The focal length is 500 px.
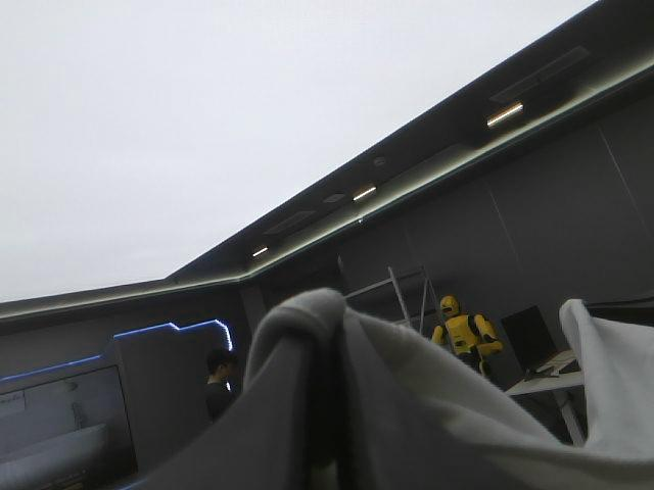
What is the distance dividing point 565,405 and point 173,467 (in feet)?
11.687

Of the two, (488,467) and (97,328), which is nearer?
(488,467)

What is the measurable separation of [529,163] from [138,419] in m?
4.326

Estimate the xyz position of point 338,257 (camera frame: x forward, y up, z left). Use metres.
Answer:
(5.942, -0.450, -0.183)

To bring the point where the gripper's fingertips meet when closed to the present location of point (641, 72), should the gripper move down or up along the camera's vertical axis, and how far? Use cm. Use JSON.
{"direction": "up", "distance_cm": 109.0}

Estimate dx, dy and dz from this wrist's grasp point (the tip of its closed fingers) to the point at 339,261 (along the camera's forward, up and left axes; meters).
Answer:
(5.784, -0.464, -0.193)

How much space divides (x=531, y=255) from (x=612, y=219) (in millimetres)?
690

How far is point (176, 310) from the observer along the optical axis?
5925 millimetres

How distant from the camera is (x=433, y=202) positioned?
519.4 cm

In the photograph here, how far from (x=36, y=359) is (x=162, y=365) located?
3.856 ft

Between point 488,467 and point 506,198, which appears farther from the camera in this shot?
point 506,198

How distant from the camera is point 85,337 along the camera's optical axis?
16.711 ft

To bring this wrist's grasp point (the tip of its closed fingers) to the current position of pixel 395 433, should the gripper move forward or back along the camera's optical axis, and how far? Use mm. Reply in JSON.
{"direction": "back", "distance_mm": 49}

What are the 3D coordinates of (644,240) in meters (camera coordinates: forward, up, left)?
(3.890, -0.158, -2.444)

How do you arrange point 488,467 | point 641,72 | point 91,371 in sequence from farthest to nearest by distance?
point 91,371
point 641,72
point 488,467

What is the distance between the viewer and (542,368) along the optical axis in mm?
3381

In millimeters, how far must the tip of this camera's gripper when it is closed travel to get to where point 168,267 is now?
4633

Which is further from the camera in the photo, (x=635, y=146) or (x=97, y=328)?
(x=97, y=328)

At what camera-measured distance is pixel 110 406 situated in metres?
4.723

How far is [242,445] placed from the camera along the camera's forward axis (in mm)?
68

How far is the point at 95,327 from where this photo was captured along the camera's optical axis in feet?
17.152

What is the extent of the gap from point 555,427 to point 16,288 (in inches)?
159.09

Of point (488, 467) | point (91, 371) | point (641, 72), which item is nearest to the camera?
point (488, 467)

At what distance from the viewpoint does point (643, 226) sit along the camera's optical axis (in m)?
3.907

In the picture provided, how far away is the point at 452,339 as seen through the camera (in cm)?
415.5

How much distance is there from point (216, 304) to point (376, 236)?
2.250 metres

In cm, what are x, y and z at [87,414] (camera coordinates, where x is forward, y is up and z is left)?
(455.5, -174.7, 210.2)
